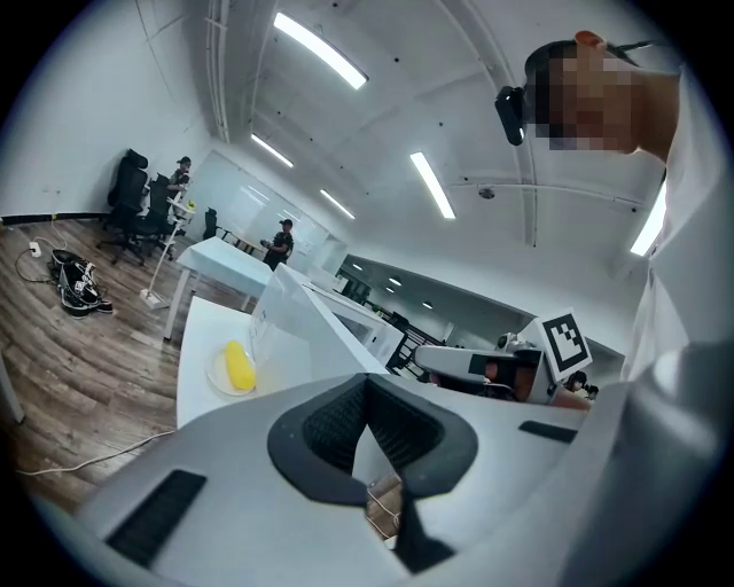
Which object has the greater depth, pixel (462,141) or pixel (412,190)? Pixel (412,190).
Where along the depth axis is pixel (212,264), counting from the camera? Approx. 0.96 meters.
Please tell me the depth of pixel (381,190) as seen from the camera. Approx. 4.27 meters.
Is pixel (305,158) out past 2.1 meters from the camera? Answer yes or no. Yes.
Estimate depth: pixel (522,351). Approx. 0.13 meters.
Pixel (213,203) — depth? Approx. 3.40 meters.
